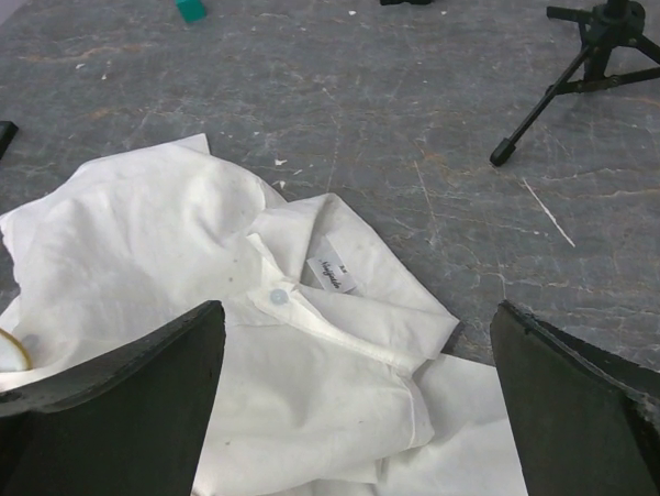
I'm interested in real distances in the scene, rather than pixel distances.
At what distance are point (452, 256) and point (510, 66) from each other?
20.1 centimetres

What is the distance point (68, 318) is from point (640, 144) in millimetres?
408

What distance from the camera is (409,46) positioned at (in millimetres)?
465

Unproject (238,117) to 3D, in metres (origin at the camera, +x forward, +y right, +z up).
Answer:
(0.472, -0.088, 0.127)

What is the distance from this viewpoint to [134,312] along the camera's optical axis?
0.279 m

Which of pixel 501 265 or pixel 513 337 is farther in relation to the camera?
pixel 501 265

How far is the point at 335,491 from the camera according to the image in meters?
0.284

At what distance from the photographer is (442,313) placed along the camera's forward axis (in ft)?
1.040

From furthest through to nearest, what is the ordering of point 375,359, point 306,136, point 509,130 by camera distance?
point 306,136
point 509,130
point 375,359

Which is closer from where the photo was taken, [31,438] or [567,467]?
[31,438]

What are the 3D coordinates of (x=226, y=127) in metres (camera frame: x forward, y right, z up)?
(0.469, -0.099, 0.117)

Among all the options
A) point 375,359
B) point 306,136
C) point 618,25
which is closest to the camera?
point 375,359

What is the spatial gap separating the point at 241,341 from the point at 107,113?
35.6 centimetres

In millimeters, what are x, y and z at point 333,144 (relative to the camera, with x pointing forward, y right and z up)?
(427, 4, 92)

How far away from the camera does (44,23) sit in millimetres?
637

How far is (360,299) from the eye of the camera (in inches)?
12.65

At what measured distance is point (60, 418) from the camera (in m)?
0.071

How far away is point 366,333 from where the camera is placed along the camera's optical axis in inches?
12.15

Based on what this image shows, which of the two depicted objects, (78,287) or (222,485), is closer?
(222,485)

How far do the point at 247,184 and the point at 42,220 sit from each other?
0.472 ft

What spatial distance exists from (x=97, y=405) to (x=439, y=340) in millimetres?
253

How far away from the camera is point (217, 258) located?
335 millimetres

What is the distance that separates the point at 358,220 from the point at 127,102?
12.26 inches
